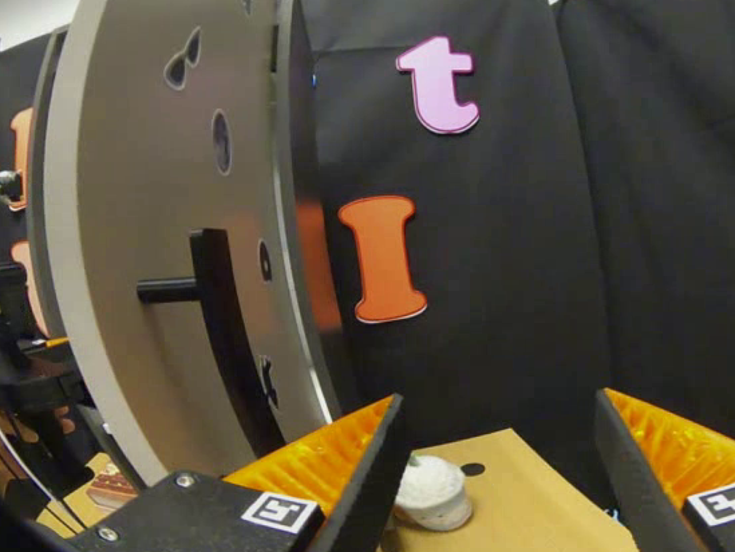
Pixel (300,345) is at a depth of 46.3 cm.
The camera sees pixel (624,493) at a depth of 8.9 cm.
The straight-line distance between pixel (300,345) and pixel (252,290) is 13.5 cm.
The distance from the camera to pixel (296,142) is 48.8 cm.
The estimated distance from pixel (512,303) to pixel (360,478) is 84.0 cm.
